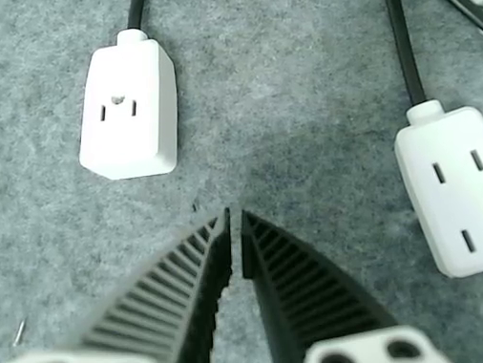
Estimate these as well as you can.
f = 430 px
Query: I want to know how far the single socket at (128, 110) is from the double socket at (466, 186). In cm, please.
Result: 11.5
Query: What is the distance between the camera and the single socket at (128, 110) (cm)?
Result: 15.3
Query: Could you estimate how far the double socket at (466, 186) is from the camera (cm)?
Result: 13.0
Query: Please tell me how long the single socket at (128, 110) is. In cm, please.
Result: 5.8
